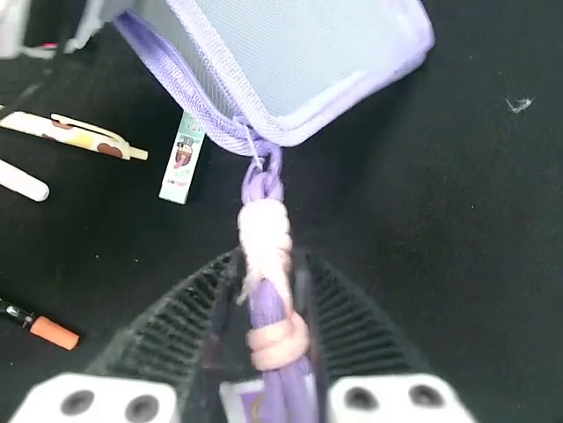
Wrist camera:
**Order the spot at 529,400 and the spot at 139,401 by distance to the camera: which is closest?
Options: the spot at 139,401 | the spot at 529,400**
the spot at 139,401

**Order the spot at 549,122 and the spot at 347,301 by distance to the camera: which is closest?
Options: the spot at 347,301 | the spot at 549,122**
the spot at 347,301

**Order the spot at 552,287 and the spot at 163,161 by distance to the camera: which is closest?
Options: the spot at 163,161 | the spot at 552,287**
the spot at 163,161

